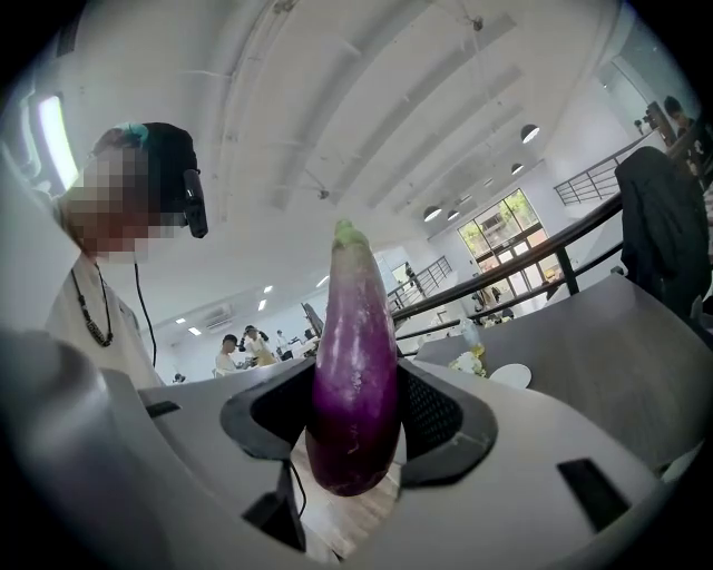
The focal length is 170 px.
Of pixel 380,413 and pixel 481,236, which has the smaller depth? pixel 380,413
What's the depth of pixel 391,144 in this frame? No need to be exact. about 288 centimeters
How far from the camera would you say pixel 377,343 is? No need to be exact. about 9 centimeters
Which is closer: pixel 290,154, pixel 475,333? pixel 475,333
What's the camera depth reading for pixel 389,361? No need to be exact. about 9 centimeters
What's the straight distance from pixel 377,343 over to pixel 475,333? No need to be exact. about 78 centimeters
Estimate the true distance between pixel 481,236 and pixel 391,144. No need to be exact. about 536 centimeters
